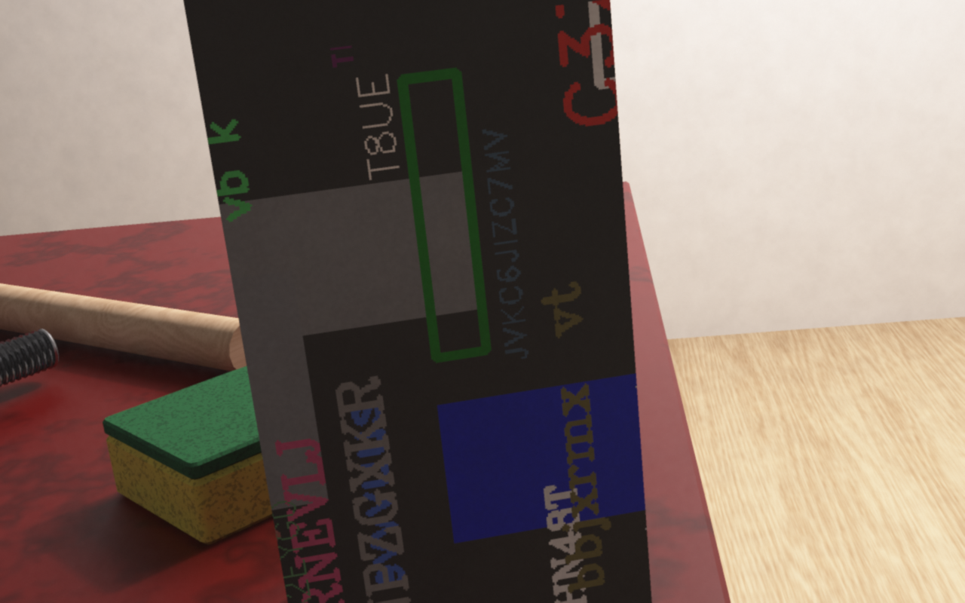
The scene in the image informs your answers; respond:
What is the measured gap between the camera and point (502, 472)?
0.636 ft

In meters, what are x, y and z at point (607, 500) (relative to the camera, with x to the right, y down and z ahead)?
(0.020, 0.032, 0.199)

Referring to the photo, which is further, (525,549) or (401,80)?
(525,549)

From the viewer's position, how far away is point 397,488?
192mm

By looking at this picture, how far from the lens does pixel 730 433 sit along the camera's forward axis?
7.577 feet

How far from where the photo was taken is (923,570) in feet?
5.888

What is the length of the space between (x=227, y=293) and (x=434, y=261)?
53.0 centimetres

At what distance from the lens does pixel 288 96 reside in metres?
0.172

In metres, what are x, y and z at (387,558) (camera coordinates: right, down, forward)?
(-0.015, 0.041, 0.195)

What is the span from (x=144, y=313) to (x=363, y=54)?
44.3 centimetres

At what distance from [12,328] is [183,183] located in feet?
7.175

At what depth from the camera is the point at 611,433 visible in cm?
19.5

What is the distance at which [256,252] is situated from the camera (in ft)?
0.582

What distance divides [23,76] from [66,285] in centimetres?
217.2

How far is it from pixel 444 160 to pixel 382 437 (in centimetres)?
4.4

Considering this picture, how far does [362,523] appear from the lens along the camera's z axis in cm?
19.3

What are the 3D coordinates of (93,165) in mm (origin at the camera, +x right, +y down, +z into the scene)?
(-881, -308, 2775)

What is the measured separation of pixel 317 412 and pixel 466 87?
0.177 ft

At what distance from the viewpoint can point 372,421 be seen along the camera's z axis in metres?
0.188
